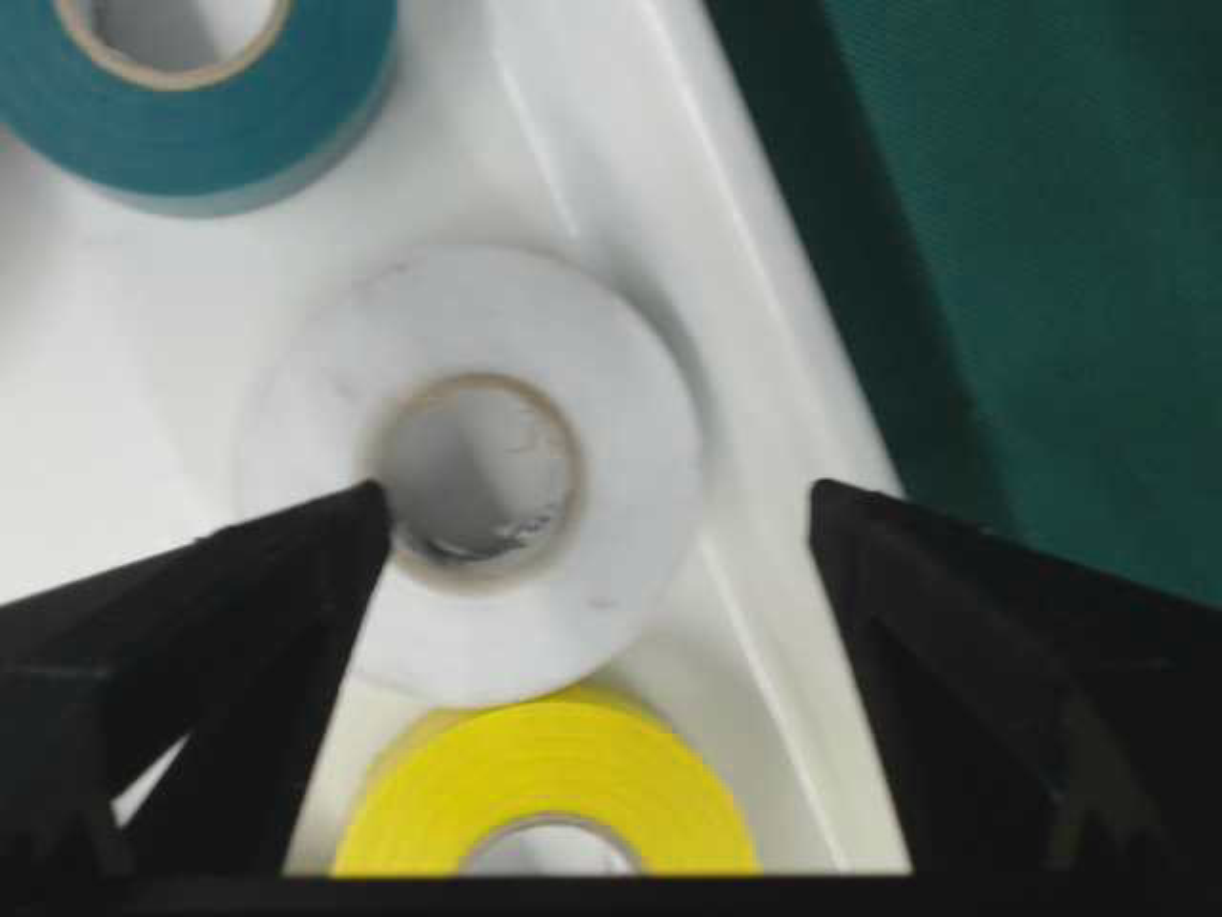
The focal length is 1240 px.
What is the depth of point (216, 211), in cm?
21.1
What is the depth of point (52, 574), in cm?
21.5
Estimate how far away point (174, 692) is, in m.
0.10
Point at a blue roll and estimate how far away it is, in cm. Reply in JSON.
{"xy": [184, 144], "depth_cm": 20.0}
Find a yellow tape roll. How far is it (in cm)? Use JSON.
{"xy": [579, 755], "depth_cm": 21.0}
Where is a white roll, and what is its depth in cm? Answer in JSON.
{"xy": [482, 381], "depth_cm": 20.7}
